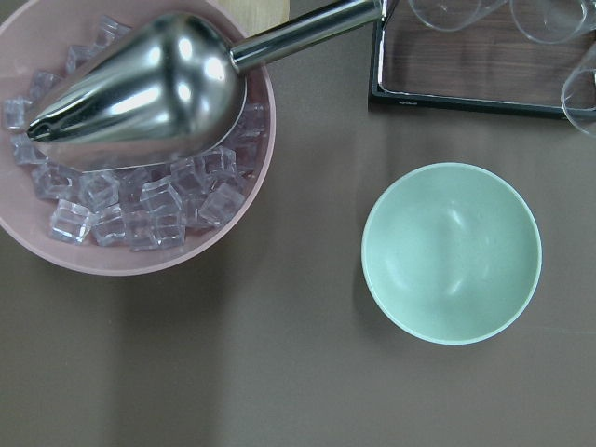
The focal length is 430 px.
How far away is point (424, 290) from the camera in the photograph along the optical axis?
1.192ft

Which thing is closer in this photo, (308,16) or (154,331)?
(308,16)

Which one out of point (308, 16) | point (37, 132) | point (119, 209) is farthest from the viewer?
point (119, 209)

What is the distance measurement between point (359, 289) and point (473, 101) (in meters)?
0.191

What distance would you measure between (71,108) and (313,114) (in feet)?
0.628

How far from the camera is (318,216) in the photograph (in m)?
0.374

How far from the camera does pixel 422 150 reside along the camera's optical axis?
382 millimetres

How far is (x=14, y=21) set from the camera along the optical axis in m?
0.280

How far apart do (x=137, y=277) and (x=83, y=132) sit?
13.5 centimetres

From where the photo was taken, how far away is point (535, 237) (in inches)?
12.78

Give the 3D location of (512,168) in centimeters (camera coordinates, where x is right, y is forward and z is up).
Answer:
(19.0, 38.4, 4.8)

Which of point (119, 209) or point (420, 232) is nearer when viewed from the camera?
point (119, 209)

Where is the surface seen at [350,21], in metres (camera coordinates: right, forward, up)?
(0.030, 0.255, 0.119)

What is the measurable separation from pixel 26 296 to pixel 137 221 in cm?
13.4

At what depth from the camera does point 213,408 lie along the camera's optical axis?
14.18 inches

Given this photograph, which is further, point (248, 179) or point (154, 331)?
point (154, 331)

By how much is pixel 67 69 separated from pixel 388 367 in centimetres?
34.6

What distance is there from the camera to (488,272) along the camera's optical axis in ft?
1.160

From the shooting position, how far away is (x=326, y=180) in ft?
1.236

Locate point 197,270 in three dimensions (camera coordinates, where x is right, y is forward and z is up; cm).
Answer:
(-8.6, 36.7, -4.1)

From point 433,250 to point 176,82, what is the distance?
24.2 cm

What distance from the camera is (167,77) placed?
264 millimetres

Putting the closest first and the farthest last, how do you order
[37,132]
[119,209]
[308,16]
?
[308,16]
[37,132]
[119,209]
